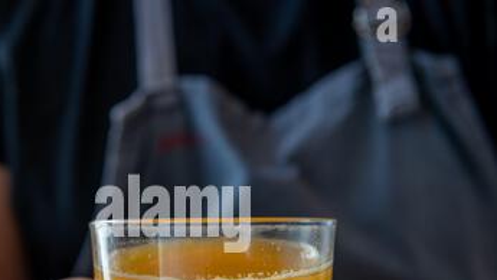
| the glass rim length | 8.2 centimeters |
